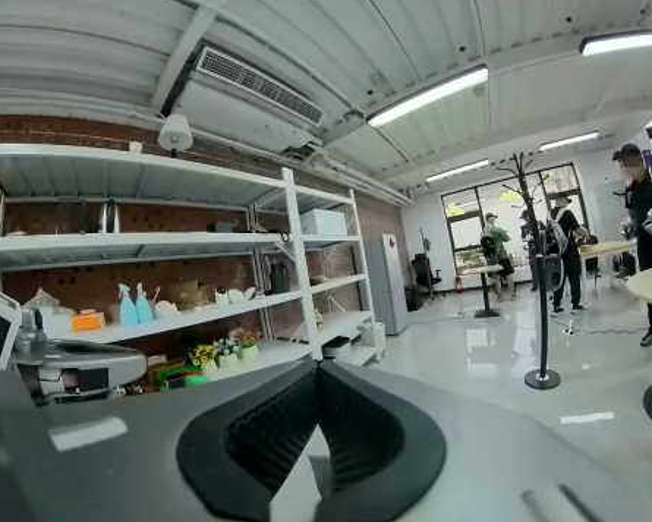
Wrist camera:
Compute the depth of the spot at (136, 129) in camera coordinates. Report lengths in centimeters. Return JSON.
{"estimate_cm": 129}

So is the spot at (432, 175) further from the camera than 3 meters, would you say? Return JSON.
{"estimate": true}

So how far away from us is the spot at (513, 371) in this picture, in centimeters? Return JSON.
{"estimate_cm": 137}

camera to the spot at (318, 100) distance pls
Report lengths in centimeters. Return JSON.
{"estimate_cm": 197}

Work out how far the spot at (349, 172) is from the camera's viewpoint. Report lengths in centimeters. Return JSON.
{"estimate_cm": 297}

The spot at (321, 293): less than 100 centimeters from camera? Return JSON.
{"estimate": false}

